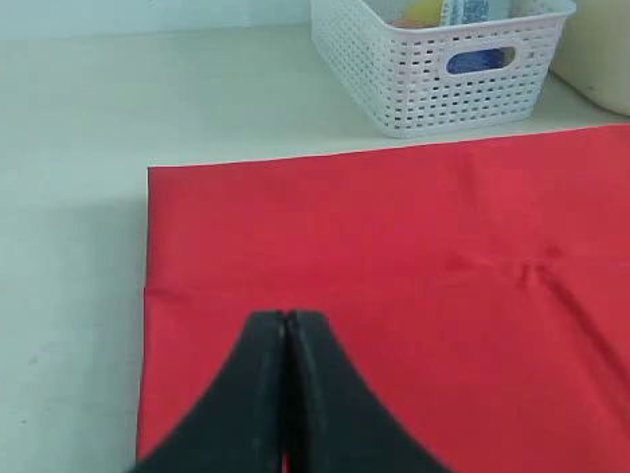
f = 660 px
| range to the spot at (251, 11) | 64.3 cm |
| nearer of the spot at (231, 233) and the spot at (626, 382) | the spot at (626, 382) |
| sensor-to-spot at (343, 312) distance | 35.1 cm |
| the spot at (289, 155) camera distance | 47.4 cm |
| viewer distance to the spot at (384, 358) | 33.1 cm |
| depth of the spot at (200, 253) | 36.8 cm |
